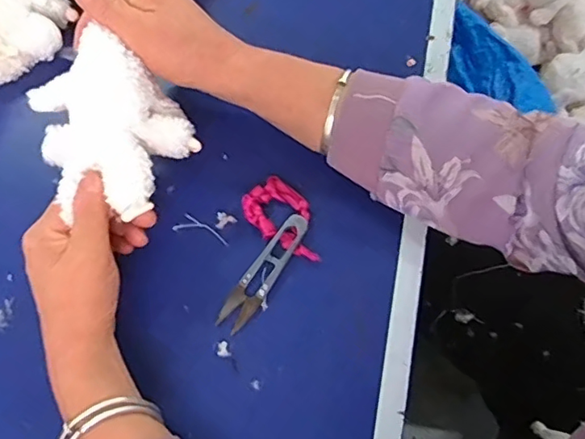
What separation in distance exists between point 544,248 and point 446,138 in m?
0.10

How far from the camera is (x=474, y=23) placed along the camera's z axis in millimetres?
755

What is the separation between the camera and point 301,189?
0.45 meters

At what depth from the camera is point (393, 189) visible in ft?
1.33

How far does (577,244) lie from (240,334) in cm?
23.9

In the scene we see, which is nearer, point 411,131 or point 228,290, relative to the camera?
point 411,131

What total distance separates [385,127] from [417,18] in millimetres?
165

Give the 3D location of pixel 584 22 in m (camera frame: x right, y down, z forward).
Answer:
(0.483, -0.327, 0.923)

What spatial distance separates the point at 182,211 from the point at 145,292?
0.07 metres

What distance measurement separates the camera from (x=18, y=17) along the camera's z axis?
474 mm

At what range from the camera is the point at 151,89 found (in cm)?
39.6

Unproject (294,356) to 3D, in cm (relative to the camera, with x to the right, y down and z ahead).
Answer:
(0.2, 10.3, 41.5)

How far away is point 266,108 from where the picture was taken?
16.28 inches

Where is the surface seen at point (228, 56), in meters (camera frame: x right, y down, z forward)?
(-0.045, -0.115, 0.390)

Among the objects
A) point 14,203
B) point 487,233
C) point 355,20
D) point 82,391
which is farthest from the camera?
point 355,20

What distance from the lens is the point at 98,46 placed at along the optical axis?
391 millimetres

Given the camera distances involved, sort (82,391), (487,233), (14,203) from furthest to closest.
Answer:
(14,203), (487,233), (82,391)

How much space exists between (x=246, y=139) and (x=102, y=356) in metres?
0.21

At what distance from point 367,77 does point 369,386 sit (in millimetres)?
229

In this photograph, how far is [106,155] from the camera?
0.38 m

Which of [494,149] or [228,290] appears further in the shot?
[228,290]

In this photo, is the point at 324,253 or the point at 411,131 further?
the point at 324,253

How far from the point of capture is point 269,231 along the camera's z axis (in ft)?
1.43
